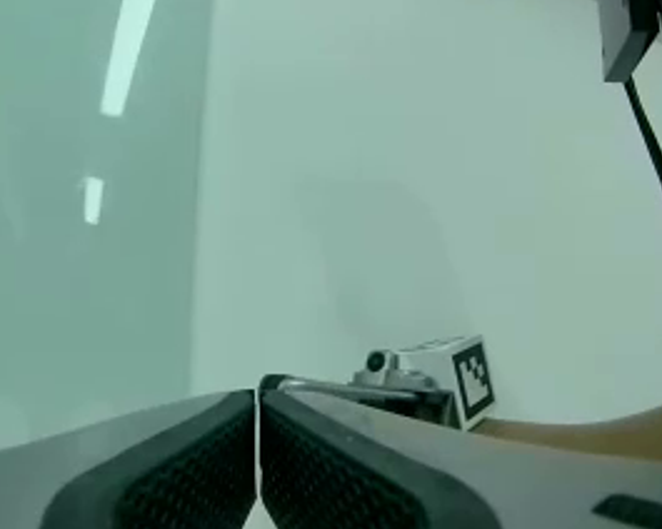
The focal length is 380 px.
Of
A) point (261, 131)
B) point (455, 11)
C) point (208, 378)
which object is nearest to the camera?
point (208, 378)

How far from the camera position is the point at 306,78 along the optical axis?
0.589 m

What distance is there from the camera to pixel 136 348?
38.4cm

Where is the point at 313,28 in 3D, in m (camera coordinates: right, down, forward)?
(-0.020, -0.449, 0.638)

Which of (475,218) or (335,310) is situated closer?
(335,310)

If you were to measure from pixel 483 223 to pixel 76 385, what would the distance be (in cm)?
63.5

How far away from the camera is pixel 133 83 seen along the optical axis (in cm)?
47.1

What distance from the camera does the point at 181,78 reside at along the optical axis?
19.82 inches

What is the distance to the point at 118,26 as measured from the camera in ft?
1.605

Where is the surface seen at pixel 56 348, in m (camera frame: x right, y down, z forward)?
(-0.298, 0.103, 0.348)

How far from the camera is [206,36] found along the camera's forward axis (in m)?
0.544

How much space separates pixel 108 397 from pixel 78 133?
35.2cm

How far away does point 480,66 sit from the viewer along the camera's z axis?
789 mm

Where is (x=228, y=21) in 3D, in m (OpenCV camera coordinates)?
(-0.171, -0.438, 0.573)

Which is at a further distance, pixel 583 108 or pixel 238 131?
pixel 583 108

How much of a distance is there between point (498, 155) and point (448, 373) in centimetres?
56.1

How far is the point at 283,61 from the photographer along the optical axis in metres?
0.584

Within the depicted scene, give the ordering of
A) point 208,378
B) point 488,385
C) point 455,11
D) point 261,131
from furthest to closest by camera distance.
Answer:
point 455,11
point 261,131
point 208,378
point 488,385

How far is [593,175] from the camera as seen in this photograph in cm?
82.9

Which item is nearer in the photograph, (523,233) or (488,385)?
(488,385)

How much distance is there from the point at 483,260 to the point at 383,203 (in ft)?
0.633

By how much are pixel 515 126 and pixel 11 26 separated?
1003 mm

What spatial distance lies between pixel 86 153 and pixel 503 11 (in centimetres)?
117.0
